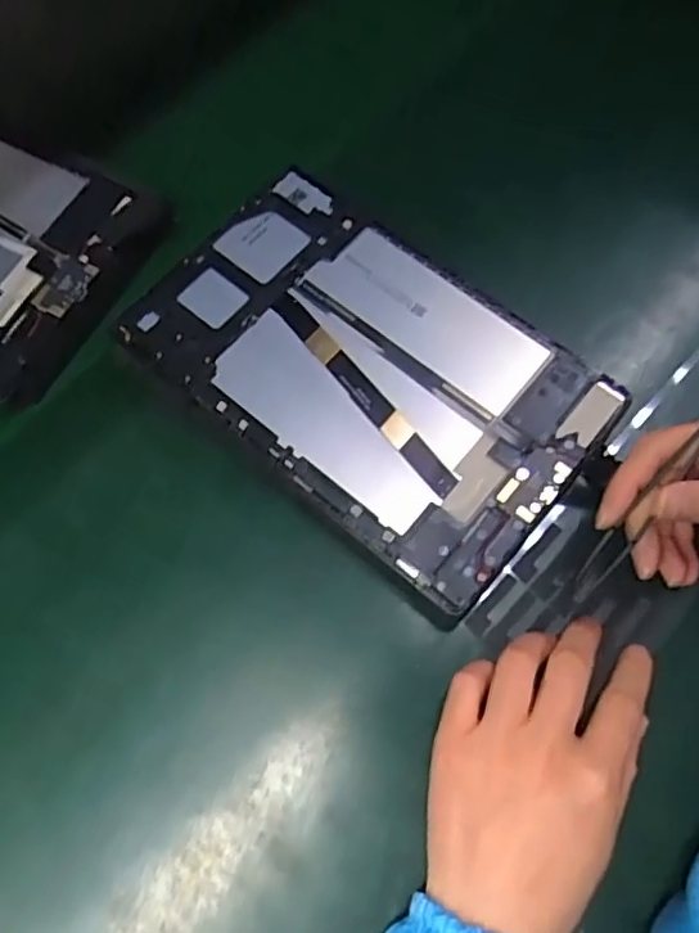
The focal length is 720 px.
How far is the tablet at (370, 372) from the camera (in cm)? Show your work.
Opposite edges: (214, 232), (546, 515)
Real size ≈ 23.1 cm
Size in the image = √((546 − 214)² + (515 − 232)²) = 436 px
Distance from the camera = focal length × real size / size in the image = 720 × 23.1 / 436 = 38.1 cm
